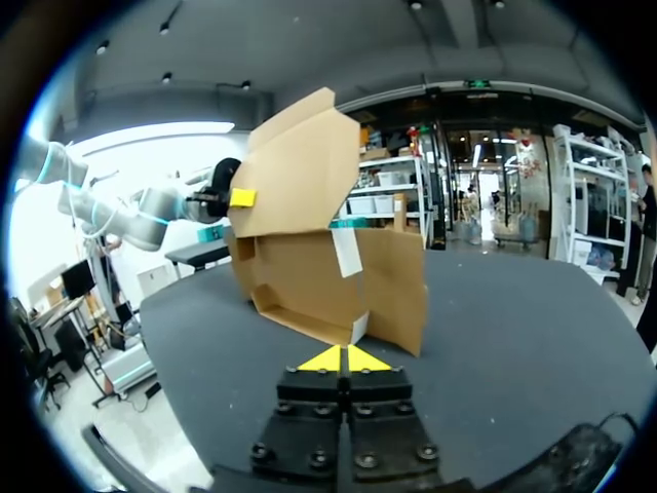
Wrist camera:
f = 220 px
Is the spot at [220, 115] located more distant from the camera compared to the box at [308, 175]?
Yes
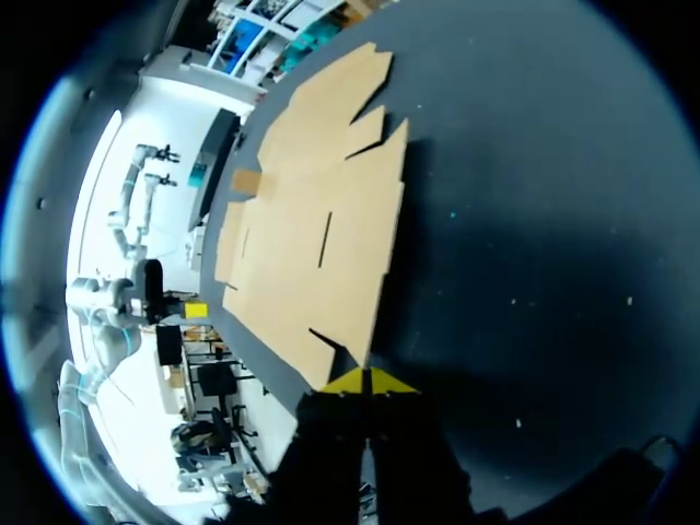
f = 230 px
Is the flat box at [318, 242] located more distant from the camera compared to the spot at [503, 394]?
Yes
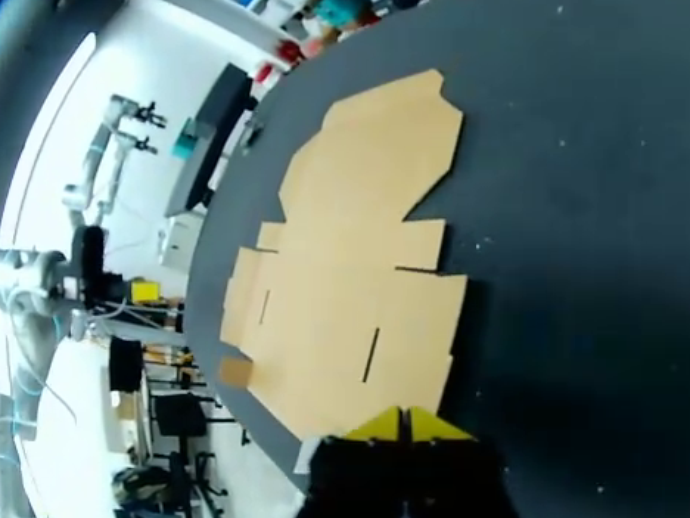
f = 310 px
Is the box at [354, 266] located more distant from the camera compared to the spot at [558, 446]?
Yes
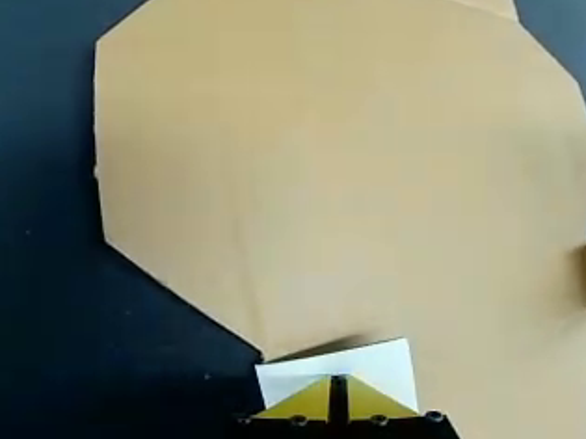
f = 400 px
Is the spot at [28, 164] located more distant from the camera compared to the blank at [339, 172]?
No
